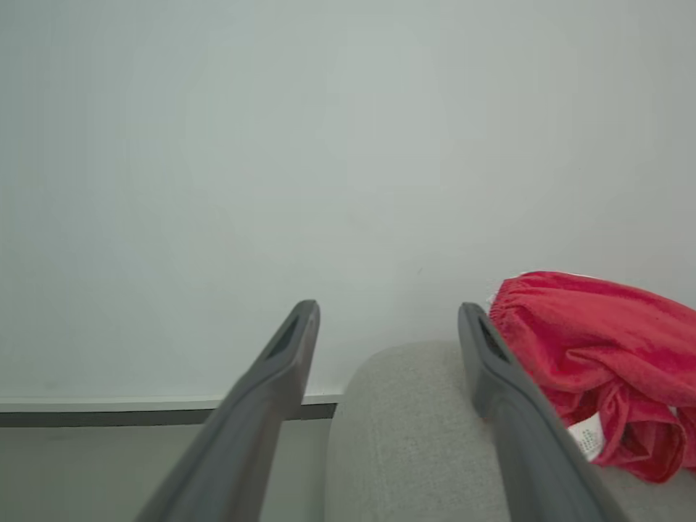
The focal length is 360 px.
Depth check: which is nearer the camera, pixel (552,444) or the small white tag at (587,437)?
pixel (552,444)

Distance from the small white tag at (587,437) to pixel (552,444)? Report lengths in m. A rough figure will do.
0.21 m

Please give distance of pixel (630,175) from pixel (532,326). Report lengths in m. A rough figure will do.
0.54 m

